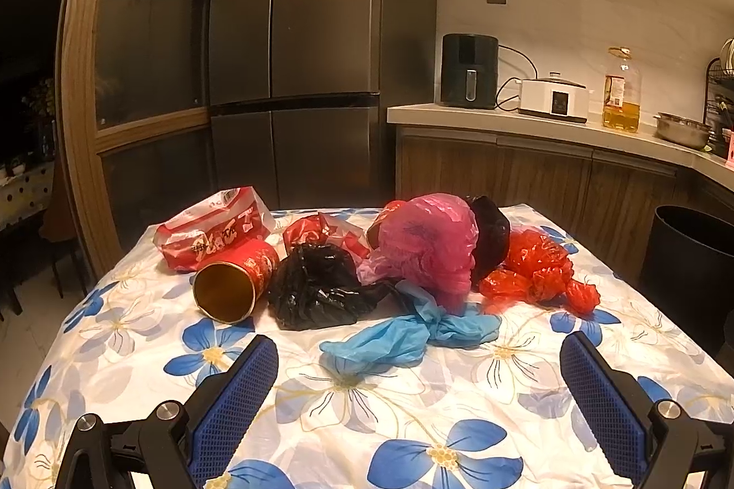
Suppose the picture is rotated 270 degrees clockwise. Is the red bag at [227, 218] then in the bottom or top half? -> bottom
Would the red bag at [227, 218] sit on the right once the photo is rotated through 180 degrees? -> yes
